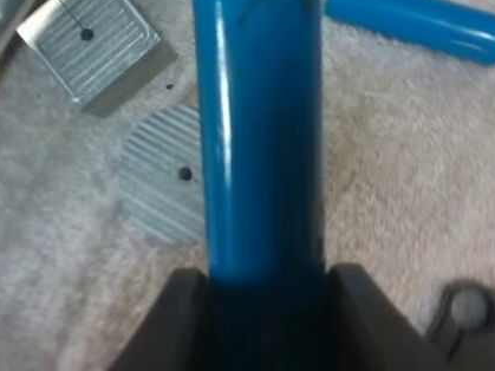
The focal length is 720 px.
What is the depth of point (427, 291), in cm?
25.8
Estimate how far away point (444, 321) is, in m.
0.25
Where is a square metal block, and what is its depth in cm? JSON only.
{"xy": [90, 36], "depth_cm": 25.9}
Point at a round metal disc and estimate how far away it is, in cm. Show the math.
Position in the image: (155, 191)
Endpoints: (155, 111), (161, 239)
Span in the image = √((161 − 155)² + (239 − 111)²) = 128 px
True span ≈ 4.4 cm
Depth = focal length × true span / span in the image = 720 × 4.4 / 128 = 24.8 cm
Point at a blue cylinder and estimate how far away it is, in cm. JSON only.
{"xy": [261, 136], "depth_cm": 8.3}
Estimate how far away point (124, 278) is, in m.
0.28
